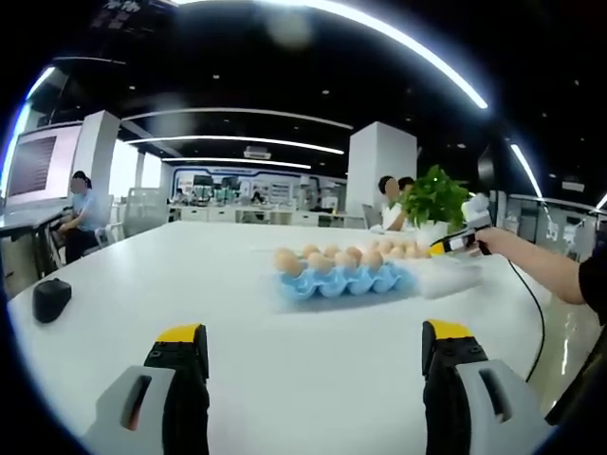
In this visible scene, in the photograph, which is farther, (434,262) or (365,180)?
(365,180)

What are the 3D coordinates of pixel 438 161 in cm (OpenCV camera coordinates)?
(301.5, -167.9, 386.7)

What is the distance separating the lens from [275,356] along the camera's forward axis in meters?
0.159

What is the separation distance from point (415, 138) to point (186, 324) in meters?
4.537

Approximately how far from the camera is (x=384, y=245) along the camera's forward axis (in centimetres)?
52.4

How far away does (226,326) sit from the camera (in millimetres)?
192

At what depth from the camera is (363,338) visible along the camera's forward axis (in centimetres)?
19.7

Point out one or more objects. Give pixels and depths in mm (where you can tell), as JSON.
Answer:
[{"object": "blue egg tray", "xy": [337, 282], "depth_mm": 279}, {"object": "black mouse", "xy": [51, 299]}, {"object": "cable", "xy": [536, 301]}]

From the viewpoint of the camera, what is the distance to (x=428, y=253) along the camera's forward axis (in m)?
0.454

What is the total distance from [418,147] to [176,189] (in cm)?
688.4

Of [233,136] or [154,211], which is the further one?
[233,136]

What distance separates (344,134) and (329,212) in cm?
225.7

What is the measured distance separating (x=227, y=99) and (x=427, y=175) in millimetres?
3613

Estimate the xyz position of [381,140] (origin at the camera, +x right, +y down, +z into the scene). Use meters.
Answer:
(1.300, -1.695, 3.290)

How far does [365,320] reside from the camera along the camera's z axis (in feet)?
0.775

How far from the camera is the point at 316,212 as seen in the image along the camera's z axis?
2963mm

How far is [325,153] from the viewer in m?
5.429

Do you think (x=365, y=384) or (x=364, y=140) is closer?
(x=365, y=384)
